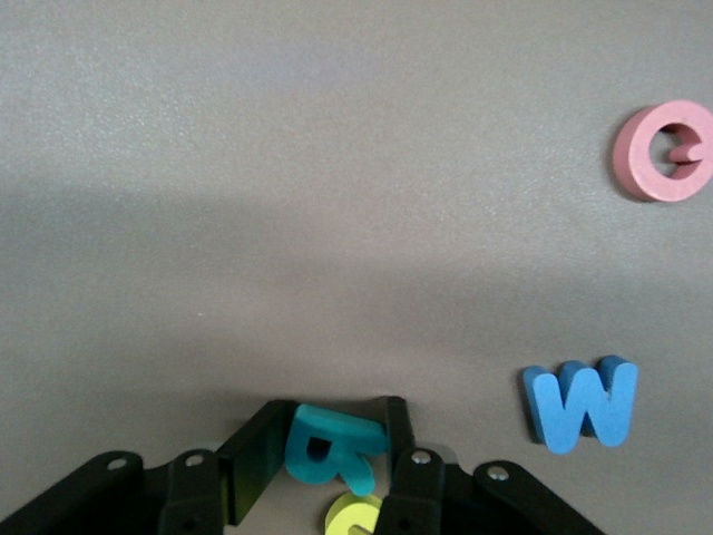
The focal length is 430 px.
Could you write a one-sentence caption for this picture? A black gripper reaches in among colorful toy letters on a plain grey surface.
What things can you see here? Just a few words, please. Colorful toy letters, black gripper, grey surface
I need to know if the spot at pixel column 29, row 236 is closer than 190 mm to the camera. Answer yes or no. yes
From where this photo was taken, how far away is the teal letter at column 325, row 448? Around 153 mm.
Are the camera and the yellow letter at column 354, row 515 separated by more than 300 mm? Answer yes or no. no
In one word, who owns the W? Unknown
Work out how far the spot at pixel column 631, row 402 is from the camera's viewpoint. The depth is 153 mm.
